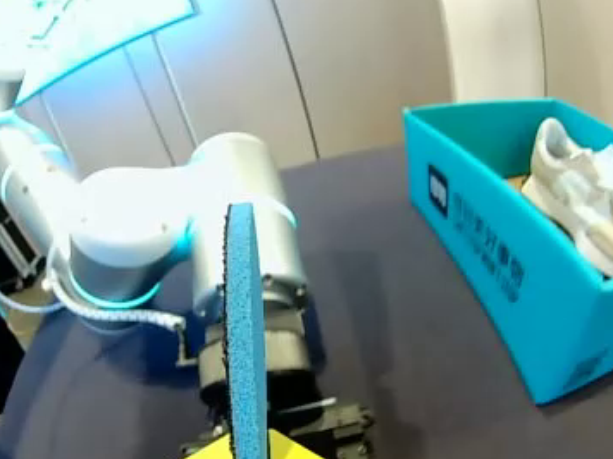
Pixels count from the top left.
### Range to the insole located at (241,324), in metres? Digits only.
0.089

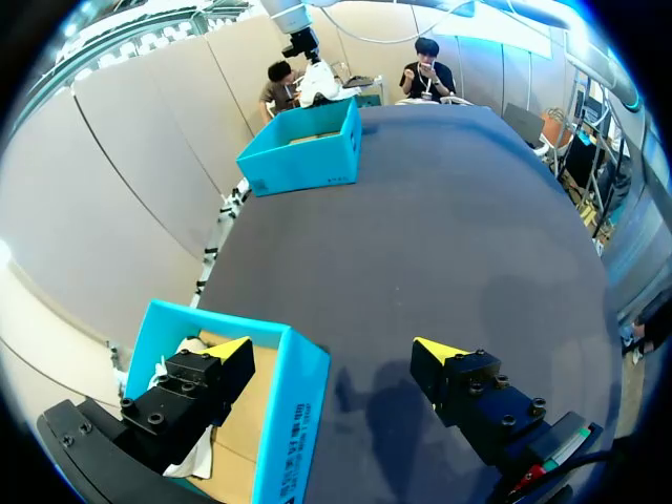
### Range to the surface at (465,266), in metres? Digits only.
0.340

